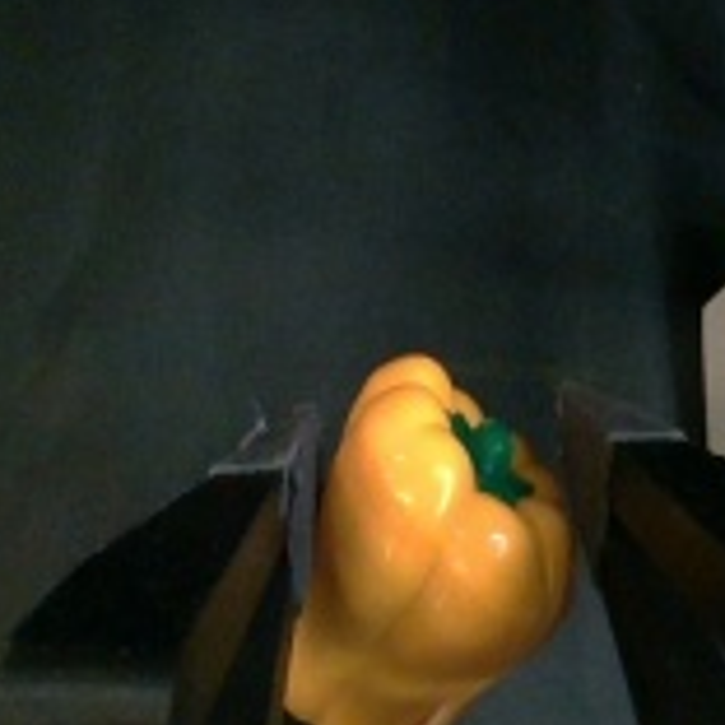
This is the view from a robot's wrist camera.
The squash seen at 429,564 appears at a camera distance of 11.3 cm.
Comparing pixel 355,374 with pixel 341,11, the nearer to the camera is pixel 355,374.
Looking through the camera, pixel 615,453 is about 11.4 cm away.
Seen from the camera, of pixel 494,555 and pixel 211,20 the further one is pixel 211,20.
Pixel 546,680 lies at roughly 18.1 cm from the camera.
